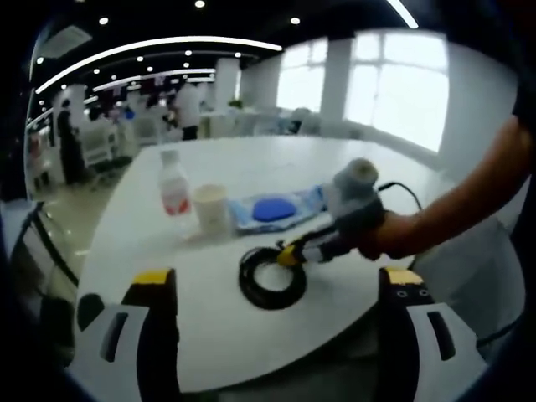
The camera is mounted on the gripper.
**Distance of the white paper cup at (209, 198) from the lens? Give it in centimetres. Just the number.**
30.1

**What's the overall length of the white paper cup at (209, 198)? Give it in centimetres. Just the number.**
9.5

